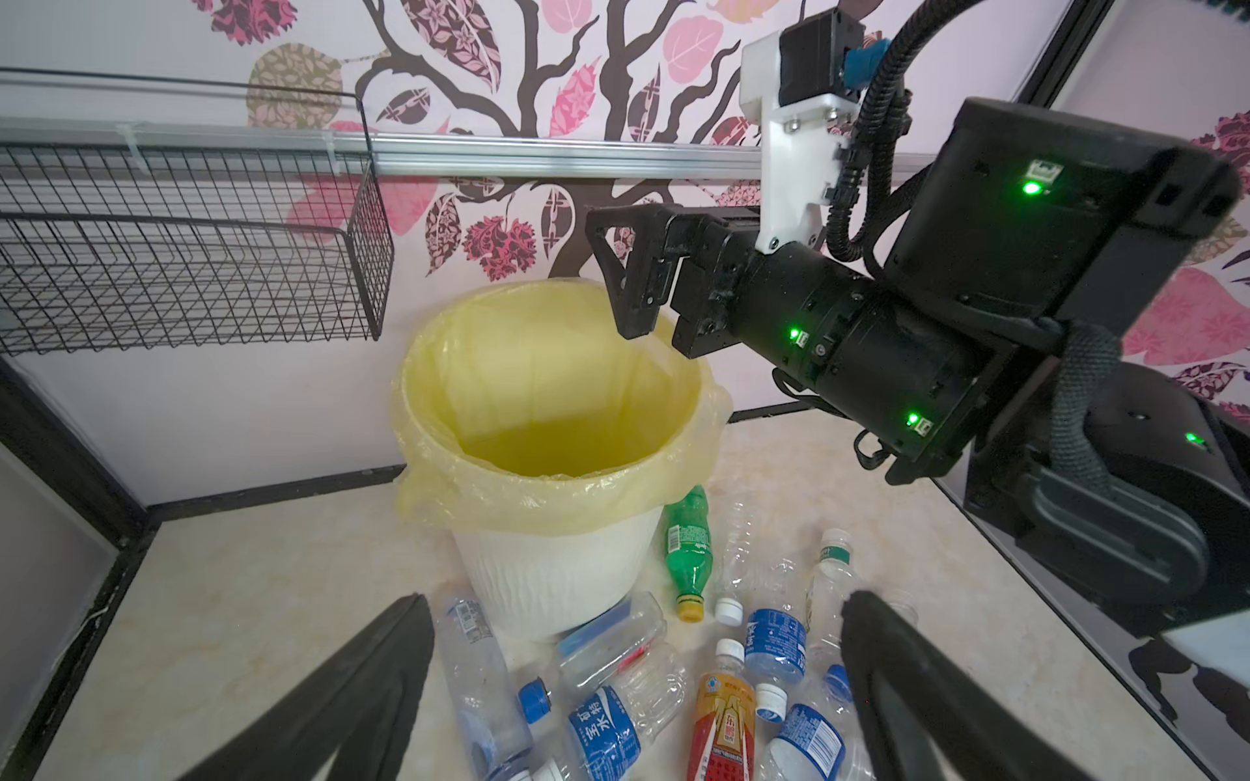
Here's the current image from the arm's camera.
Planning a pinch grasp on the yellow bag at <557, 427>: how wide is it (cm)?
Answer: 27.2 centimetres
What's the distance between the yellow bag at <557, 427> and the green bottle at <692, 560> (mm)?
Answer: 236 millimetres
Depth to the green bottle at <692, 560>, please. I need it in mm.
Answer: 533 millimetres
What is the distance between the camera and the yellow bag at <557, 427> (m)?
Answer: 0.595 metres
